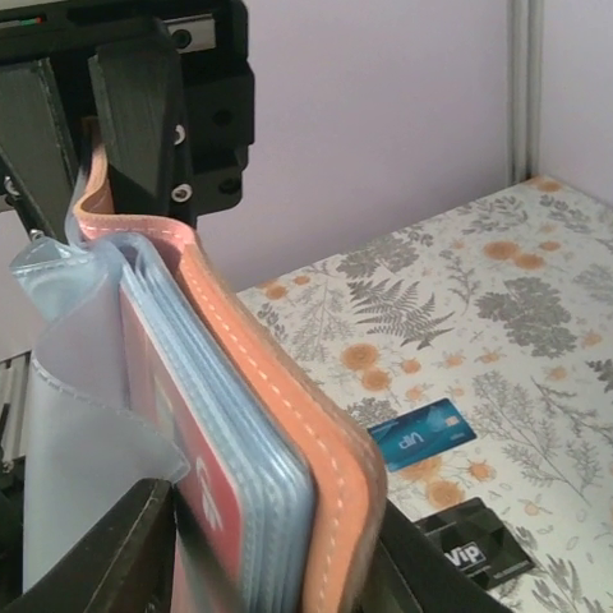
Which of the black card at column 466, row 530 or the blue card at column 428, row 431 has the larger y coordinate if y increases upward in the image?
the blue card
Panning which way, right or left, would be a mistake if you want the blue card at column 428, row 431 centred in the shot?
left
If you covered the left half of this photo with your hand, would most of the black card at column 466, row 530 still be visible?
yes
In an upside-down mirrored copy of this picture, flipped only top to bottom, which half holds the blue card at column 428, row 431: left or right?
right
